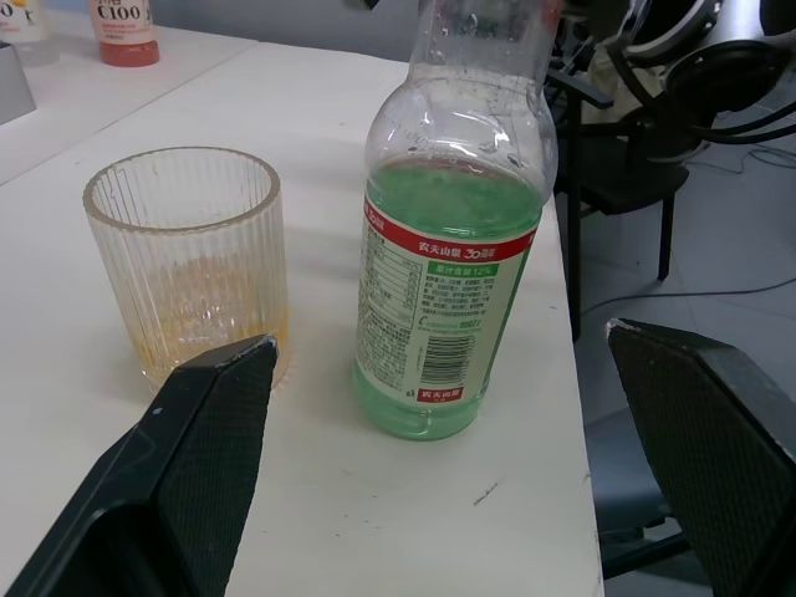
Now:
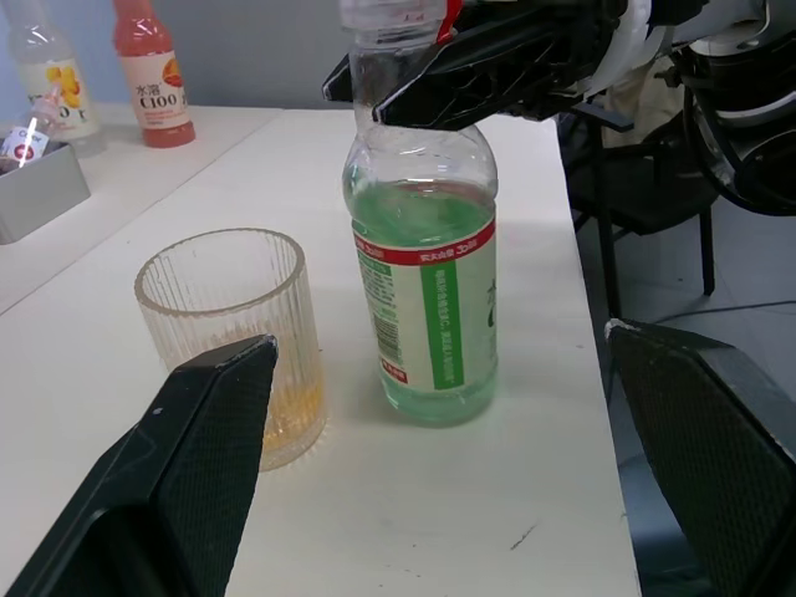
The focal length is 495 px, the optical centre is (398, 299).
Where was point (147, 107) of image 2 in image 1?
[105, 17]
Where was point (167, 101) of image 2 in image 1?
[129, 13]
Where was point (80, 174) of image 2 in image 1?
[24, 83]
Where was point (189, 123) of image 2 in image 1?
[153, 43]
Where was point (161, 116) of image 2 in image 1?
[121, 29]
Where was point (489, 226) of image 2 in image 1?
moved
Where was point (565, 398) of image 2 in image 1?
[536, 358]
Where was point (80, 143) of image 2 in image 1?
[25, 49]
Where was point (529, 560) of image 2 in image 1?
[492, 515]
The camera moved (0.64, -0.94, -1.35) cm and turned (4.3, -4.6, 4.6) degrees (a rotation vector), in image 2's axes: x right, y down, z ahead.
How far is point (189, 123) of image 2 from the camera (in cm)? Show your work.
Same point in image 1: (153, 43)
Lens distortion: small
With the camera's turn undone = (153, 43) rotated by (-4.3, 4.6, -4.6) degrees = (191, 114)
Parallax in y = 114 - 123 = -9 px, too small to triangulate
Depth by eye ~ 61.9 cm
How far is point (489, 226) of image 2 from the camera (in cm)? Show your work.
Same point in image 1: it moved, so can't triangulate
Depth by eye ~ 19.7 cm
